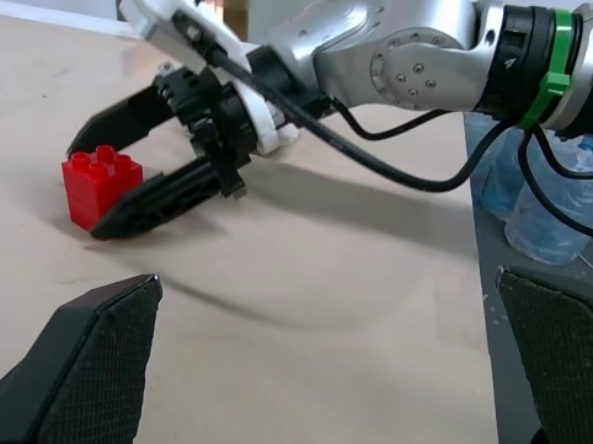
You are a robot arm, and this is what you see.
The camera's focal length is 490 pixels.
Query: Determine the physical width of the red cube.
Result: around 1.6 in
